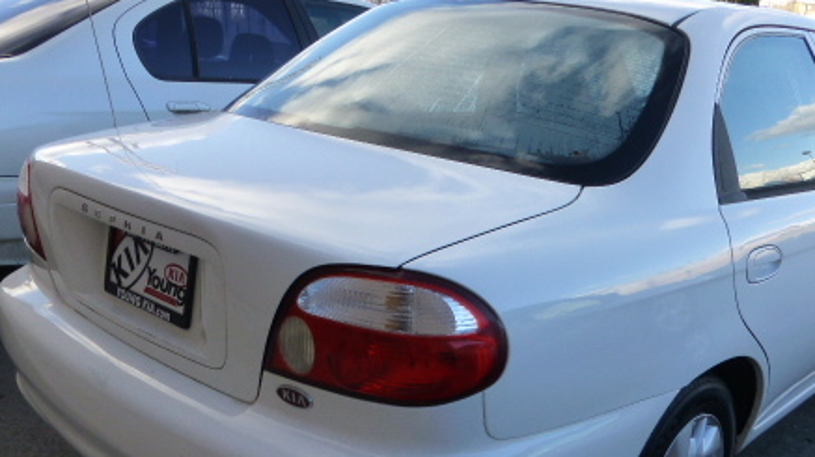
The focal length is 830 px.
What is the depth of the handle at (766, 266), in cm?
192.7
